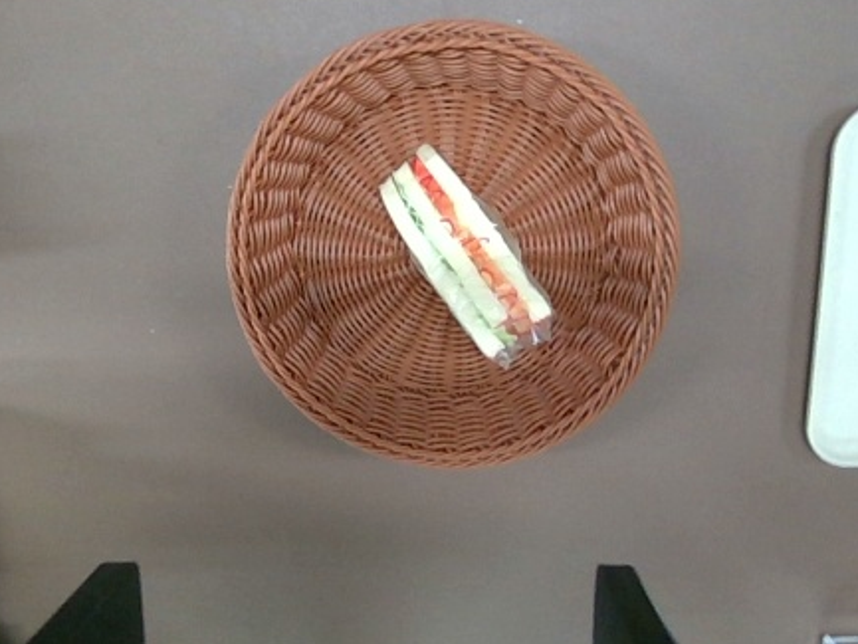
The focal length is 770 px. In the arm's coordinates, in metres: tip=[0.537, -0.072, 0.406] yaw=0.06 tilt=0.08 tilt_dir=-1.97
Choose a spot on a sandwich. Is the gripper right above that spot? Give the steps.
Sandwich: pixel (466, 258)
Where the gripper would land: (431, 268)
Offset right in the picture ≈ 0.024 m
Offset up in the picture ≈ 0.022 m
Picture right, in the arm's axes = (cos(yaw), sin(yaw)) = (cos(0.06), sin(0.06)) = (0.998, 0.060)
Picture up, in the arm's axes = (-sin(yaw), cos(yaw)) = (-0.060, 0.998)
Move = offset right × picture right + offset up × picture up = 0.024 × (0.998, 0.060) + 0.022 × (-0.060, 0.998) = (0.023, 0.023) m
Target = tip + move = (0.537, -0.072) + (0.023, 0.023) = (0.560, -0.049) m
Length of the move = √(0.023² + 0.023²) = 0.033 m
Lined up (within 0.02 m)? 0.033 ≥ 0.02, so no
